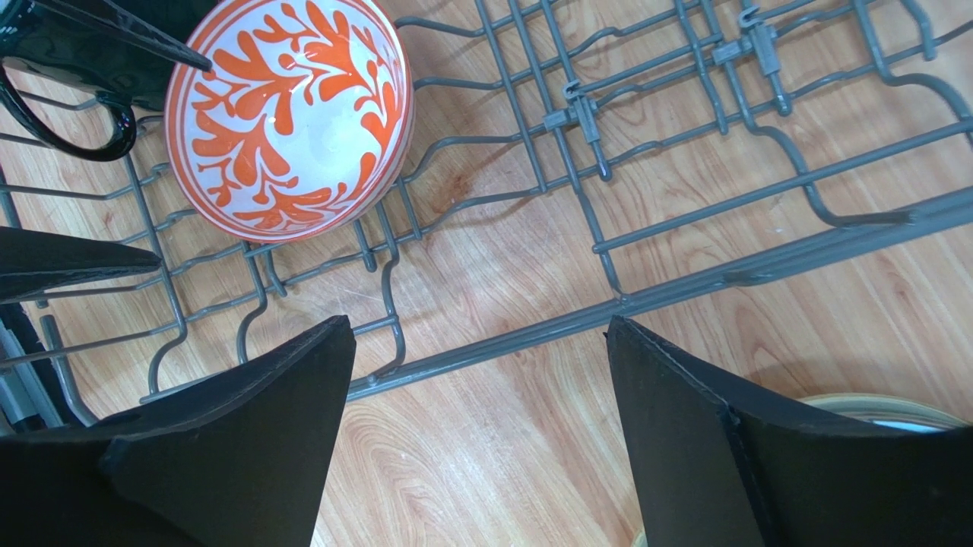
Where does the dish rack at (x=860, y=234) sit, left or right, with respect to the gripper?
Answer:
The answer is right.
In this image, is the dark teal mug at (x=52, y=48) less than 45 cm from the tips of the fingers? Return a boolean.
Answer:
true
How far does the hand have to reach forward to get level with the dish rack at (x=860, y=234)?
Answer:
It's 7.8 cm.
